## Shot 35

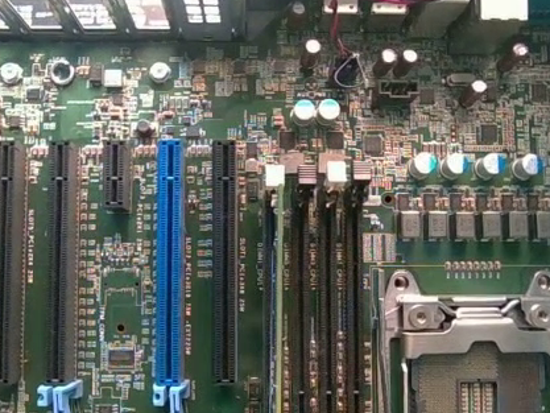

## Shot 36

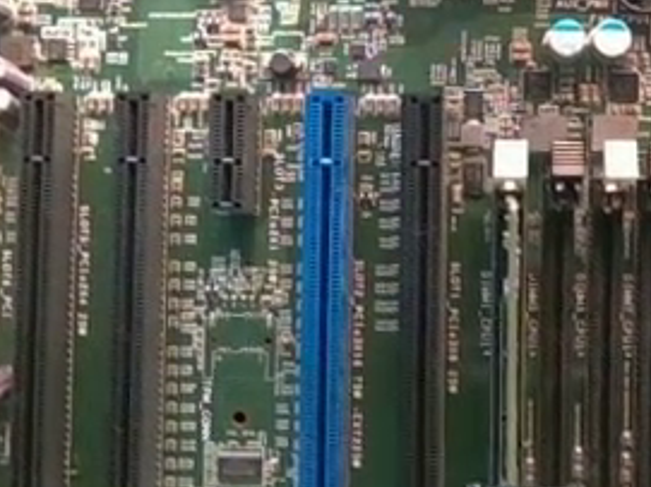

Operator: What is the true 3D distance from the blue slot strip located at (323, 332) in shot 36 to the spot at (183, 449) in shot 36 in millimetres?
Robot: 42
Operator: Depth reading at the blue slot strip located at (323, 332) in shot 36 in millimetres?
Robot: 206
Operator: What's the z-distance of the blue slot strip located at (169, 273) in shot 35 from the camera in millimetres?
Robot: 188
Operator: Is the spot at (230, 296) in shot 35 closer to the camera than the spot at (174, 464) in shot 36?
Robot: yes
